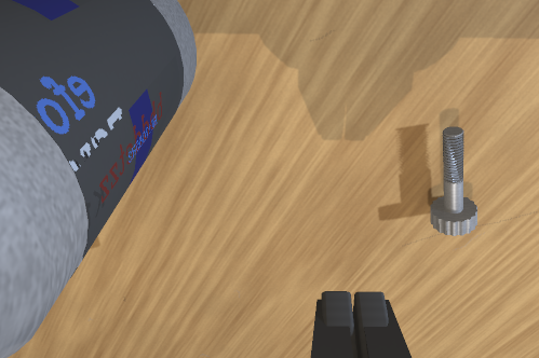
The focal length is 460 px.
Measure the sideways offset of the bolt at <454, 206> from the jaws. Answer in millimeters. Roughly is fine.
right: 36 millimeters
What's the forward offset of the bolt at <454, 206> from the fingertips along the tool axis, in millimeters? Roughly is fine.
46 millimeters
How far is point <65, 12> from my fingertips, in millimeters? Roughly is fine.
82 millimeters
